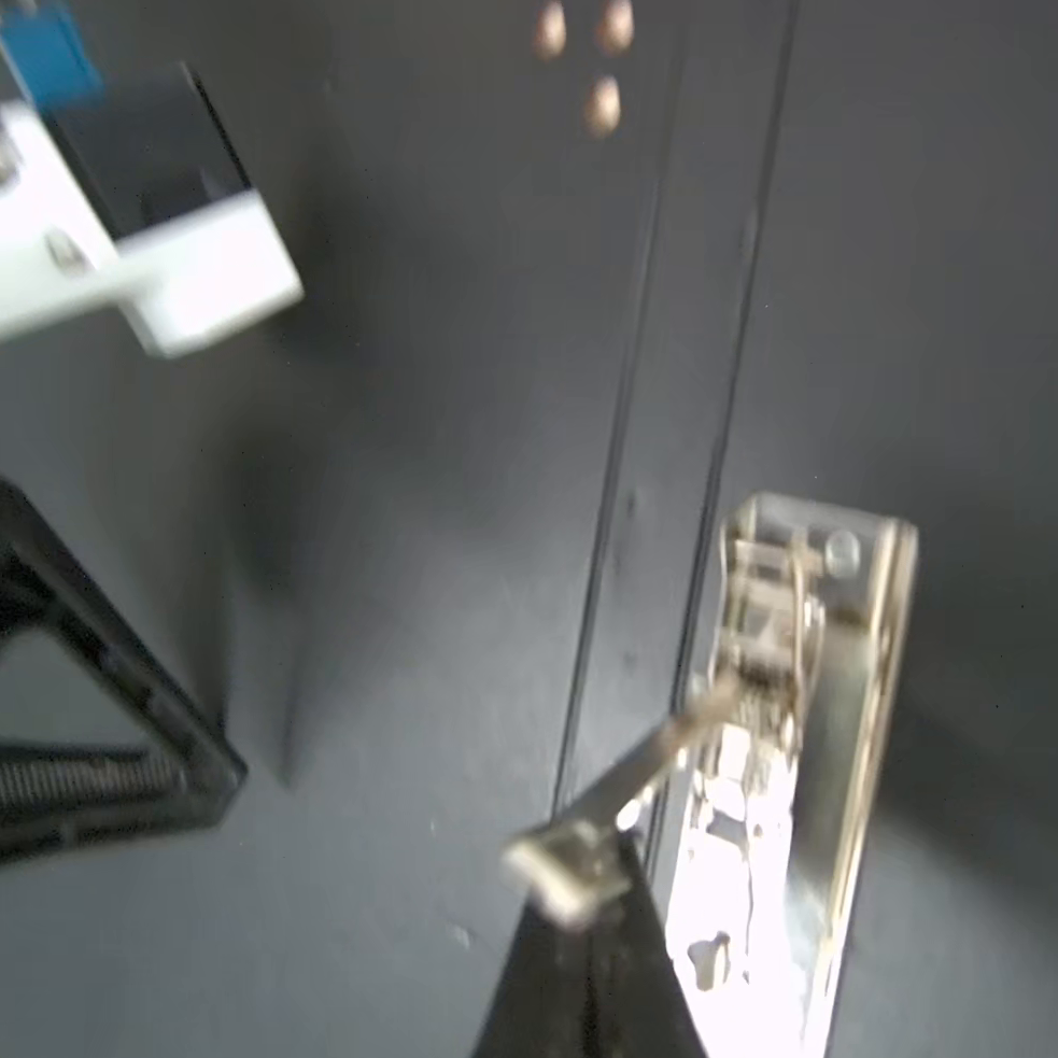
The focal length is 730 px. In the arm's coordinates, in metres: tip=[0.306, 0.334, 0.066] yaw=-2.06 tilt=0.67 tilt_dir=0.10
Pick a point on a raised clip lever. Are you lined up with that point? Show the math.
Raised clip lever: pixel (576, 869)
Spot straight below the gripper: (680, 765)
Gap right in the image ≈ 0.005 m (measured parallel to the ground, though from here the point appears left of the landing spot)
Gap up in the image ≈ 0.006 m (measured parallel to the ground, though from here the point appears below the landing spot)
Image right, in the arm's axes = (cos(yaw), sin(yaw)) = (cos(-2.06), sin(-2.06)) = (-0.470, -0.883)
Image up, in the arm's axes = (-sin(yaw), cos(yaw)) = (0.883, -0.470)
Move = gap right * image right + gap up * image up = 0.005 * (-0.470, -0.883) + 0.006 * (0.883, -0.470) = (0.003, -0.007) m
New position = tip + move = (0.306, 0.334) + (0.003, -0.007) = (0.309, 0.327) m
Length of the move = sqrt(0.003^2 + (-0.007)^2) = 0.008 m
Lined up (within 0.02 m)? 0.008 < 0.02, so yes
